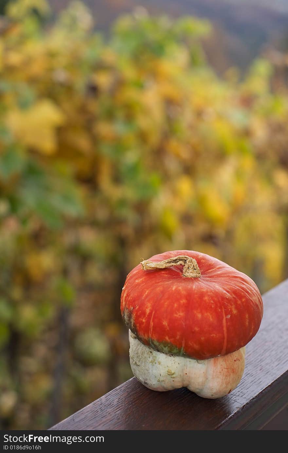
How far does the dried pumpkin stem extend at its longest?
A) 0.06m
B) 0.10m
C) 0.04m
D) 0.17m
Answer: A
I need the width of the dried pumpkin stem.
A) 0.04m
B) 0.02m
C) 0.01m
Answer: B
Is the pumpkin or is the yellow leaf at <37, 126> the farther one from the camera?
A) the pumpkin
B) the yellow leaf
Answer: B
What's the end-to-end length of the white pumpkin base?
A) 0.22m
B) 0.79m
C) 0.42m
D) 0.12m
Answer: D
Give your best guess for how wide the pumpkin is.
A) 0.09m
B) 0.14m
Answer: B
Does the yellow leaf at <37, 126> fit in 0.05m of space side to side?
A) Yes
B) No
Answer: B
